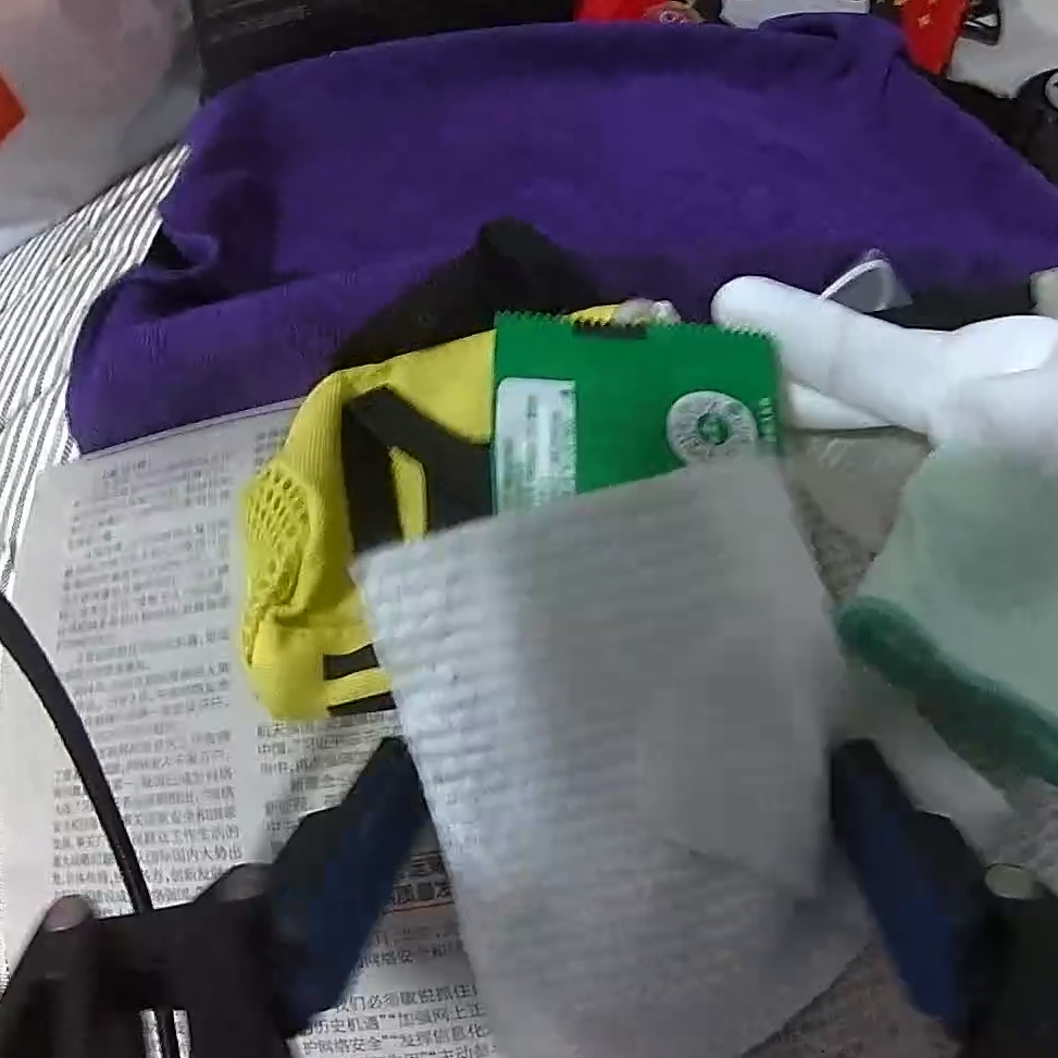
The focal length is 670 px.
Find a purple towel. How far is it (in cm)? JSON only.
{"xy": [688, 160], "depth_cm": 22.3}
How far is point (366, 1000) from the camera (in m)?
0.09
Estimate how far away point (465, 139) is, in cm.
22.3
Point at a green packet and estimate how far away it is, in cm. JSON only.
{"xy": [592, 406], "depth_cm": 11.6}
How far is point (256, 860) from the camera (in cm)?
10.3
